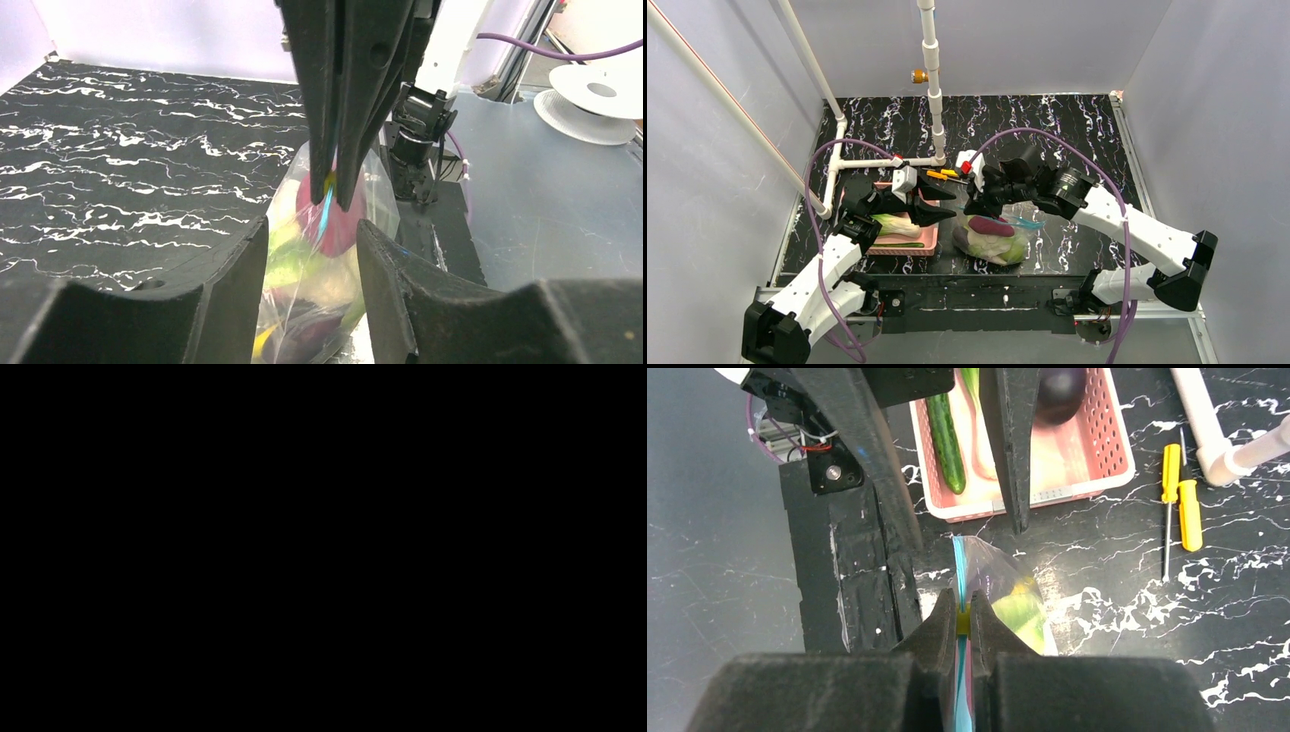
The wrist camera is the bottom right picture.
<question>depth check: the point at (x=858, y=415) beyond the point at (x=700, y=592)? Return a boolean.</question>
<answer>False</answer>
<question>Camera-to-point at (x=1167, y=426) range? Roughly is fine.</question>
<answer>About 405 mm.</answer>
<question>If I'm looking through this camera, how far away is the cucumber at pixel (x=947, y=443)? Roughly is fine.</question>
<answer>It's roughly 393 mm from the lens.</answer>
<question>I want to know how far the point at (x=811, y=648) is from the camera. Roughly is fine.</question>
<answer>Depth: 406 mm.</answer>
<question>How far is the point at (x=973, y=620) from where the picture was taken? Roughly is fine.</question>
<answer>I'd say 106 mm.</answer>
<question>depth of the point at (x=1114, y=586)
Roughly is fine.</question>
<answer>Approximately 386 mm.</answer>
